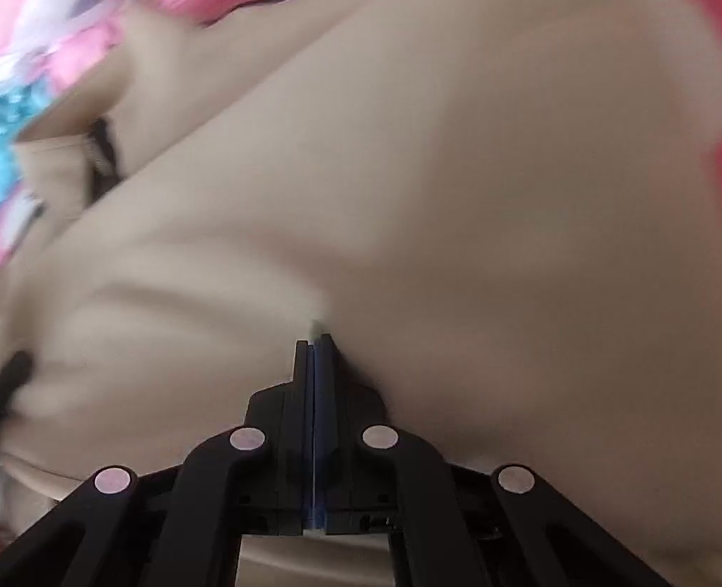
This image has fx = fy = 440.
Input: Is the spot at pixel (180, 107) nearer the camera than the spot at pixel (568, 271), or is it the reverse? Tell me briefly.
Output: The spot at pixel (568, 271) is closer.
Input: How far is it from the spot at pixel (439, 393) over to the spot at pixel (259, 543)? Tell me briefly.
Output: Estimated: 6.5cm.
Input: Depth comparison between the spot at pixel (85, 75) and the spot at pixel (604, 492): which is farther? Tell me briefly.
Output: The spot at pixel (85, 75) sits farther back.
Input: What's the range from the camera to the spot at pixel (439, 393)? Tell me briefly.
Output: It's roughly 10.0cm from the lens.
Input: Less than 30cm between the lens and the spot at pixel (566, 91)? (yes/no)
Output: yes
